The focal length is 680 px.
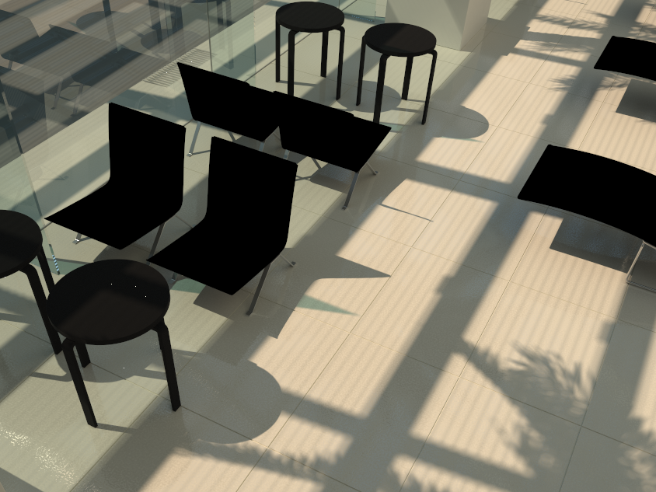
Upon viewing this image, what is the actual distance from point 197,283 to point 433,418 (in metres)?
2.05

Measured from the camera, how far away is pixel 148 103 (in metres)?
6.30

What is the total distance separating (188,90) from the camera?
20.1 feet

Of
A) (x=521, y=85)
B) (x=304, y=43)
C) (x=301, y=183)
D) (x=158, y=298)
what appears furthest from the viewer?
(x=304, y=43)

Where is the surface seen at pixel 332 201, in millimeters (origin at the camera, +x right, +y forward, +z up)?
(36, 6027, 372)

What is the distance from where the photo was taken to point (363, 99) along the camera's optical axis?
752 cm

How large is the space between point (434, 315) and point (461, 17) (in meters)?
4.68

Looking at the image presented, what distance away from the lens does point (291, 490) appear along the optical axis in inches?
147

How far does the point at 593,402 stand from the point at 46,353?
3.66m

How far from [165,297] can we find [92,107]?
2499 mm

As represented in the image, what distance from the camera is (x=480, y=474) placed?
3.90 metres

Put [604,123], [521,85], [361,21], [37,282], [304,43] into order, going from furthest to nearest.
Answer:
1. [361,21]
2. [304,43]
3. [521,85]
4. [604,123]
5. [37,282]

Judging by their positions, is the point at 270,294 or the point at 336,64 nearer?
the point at 270,294

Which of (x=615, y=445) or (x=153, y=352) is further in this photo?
(x=153, y=352)

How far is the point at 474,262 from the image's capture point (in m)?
5.47

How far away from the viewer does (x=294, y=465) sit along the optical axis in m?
3.88

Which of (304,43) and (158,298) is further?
(304,43)

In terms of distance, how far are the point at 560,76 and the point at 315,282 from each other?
4.60 m

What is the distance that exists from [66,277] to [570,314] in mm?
3520

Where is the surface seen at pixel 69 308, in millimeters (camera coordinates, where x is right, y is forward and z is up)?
(-1434, 3722, -346)

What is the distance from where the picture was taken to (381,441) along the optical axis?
13.3 feet

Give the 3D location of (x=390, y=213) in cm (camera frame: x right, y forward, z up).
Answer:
(53, 594, 27)

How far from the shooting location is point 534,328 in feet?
16.1
